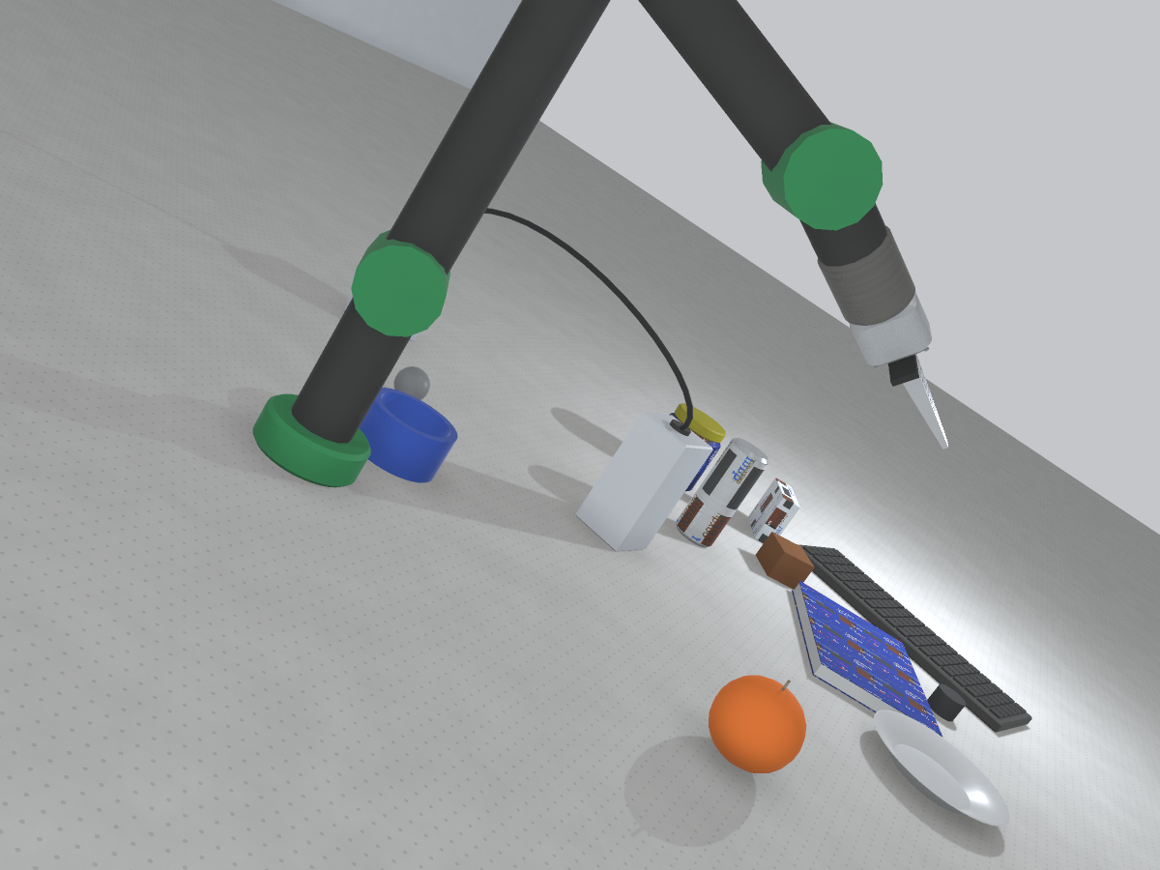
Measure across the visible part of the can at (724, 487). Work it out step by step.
Physical span ~ 14.0 cm
Edges: (688, 540), (754, 445)
Span in pixels = sqrt((754 - 688)**2 + (540 - 445)**2) = 116 px
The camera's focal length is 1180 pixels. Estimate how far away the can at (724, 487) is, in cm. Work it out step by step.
Distance = focal length * physical span / span in pixels = 1180 * 14.0 / 116 = 142.4 cm
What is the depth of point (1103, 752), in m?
1.64
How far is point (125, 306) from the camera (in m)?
1.10
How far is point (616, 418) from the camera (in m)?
1.75
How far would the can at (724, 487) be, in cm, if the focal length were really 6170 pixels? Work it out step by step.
Distance = focal length * physical span / span in pixels = 6170 * 14.0 / 116 = 744.7 cm
